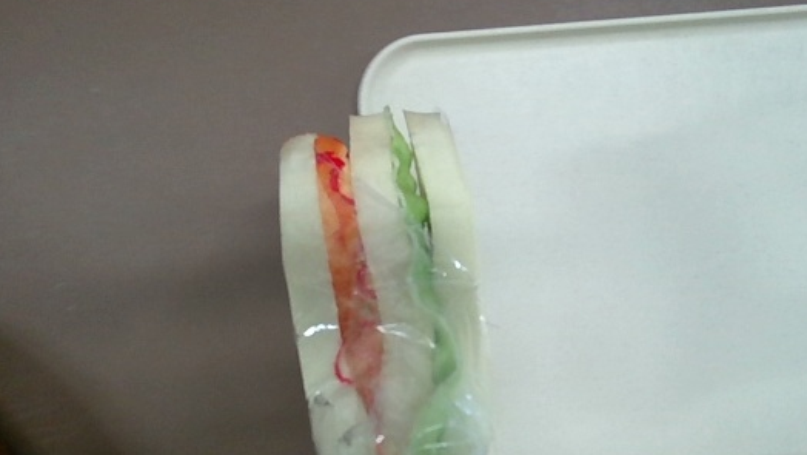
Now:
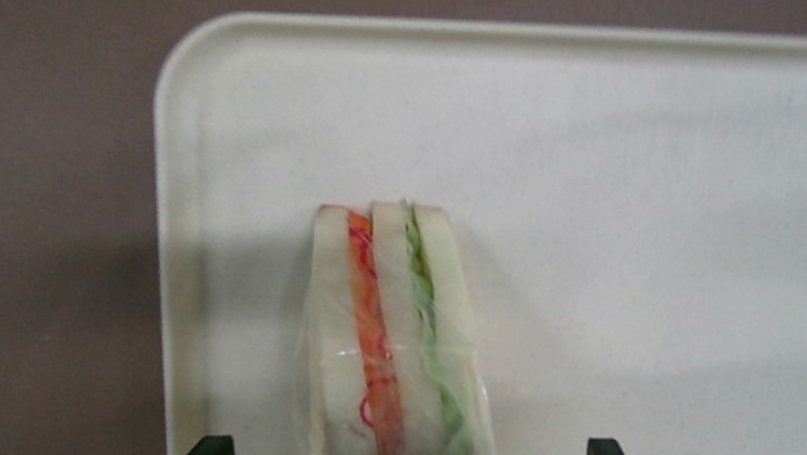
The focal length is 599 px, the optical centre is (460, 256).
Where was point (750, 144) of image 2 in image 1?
[774, 88]
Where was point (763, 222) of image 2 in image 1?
[787, 145]
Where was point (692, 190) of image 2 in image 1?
[733, 126]
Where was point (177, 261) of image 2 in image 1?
hidden
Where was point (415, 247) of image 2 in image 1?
moved
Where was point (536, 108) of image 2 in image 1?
[616, 79]
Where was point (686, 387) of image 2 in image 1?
[739, 271]
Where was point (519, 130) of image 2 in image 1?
[605, 96]
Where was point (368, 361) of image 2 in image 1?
moved
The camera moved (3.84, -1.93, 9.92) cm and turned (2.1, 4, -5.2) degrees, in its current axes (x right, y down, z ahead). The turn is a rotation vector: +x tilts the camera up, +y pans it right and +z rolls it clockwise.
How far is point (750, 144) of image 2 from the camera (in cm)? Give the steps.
Same point in image 1: (774, 88)
Lens distortion: small
Corrected for the turn = (774, 88) rotated by (-2.1, -4, 5.2) degrees = (732, 143)
Shift in x = 732 − 750 = -18 px
Pixels from centre = 732 − 460 = 272 px
Depth = (focal length × move right − pixels from centre × move ahead) / shift = (599 × 3.84 − 272 × 9.92) / (-18) = (2300.16 − 2698.24) / (-18) = -398.08 / (-18) = 22.1 cm
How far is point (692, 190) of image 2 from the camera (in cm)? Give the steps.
Same point in image 1: (733, 126)
Lens distortion: small
Corrected for the turn = (733, 126) rotated by (-2.1, -4, 5.2) degrees = (692, 175)
Shift in y = 175 − 190 = -15 px
Pixels from centre = 175 − 256 = -81 px
Depth = (focal length × move down − pixels from centre × move ahead) / shift = (599 × (-1.93) − (-81) × 9.92) / (-15) = (-1156.07 − (-803.52)) / (-15) = -352.55 / (-15) = 23.5 cm
